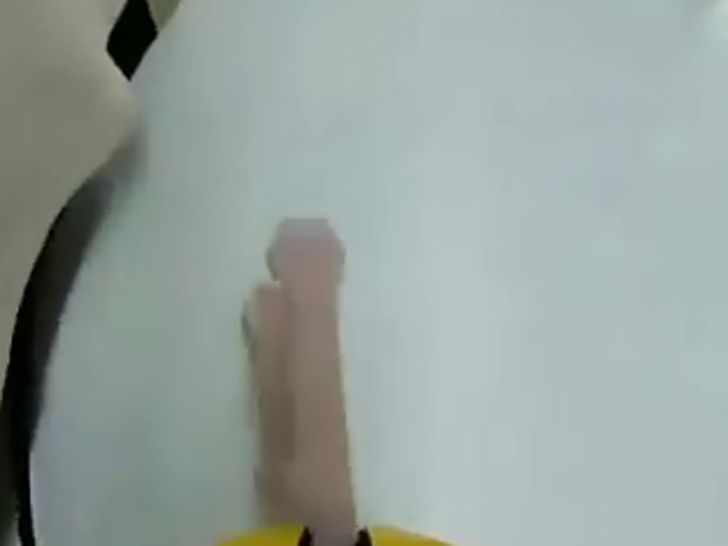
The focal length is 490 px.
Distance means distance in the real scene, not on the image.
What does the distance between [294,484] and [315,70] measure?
0.585 ft

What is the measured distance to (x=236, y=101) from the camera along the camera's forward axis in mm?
207

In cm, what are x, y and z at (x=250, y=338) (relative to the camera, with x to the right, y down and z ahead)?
(-3.8, 2.2, 16.1)

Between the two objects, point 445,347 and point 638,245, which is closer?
point 445,347

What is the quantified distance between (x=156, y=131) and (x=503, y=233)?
0.500 ft

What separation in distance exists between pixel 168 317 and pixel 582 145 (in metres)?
0.195

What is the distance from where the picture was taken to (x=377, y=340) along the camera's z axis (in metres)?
0.165

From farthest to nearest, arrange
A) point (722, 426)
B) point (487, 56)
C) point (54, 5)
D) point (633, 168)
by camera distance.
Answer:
1. point (487, 56)
2. point (633, 168)
3. point (722, 426)
4. point (54, 5)

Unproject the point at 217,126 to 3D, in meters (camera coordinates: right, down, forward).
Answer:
(-0.062, -0.064, 0.200)

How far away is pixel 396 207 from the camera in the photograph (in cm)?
18.8

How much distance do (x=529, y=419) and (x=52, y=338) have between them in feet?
0.568

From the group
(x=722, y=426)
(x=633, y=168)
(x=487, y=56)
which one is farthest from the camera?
(x=487, y=56)

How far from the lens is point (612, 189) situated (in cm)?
20.4

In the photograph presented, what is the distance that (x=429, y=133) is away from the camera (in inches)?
8.11

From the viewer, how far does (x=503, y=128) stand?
0.212 m

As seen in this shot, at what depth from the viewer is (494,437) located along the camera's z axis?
0.153 m

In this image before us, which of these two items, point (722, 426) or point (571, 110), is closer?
point (722, 426)

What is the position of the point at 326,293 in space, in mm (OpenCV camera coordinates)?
(-13, 7, 168)

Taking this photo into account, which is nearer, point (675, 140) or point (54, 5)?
point (54, 5)

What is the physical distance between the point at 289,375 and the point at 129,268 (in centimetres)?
7.4

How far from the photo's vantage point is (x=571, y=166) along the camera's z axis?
0.676 feet

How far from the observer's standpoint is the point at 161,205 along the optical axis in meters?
0.181

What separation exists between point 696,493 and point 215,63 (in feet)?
0.934
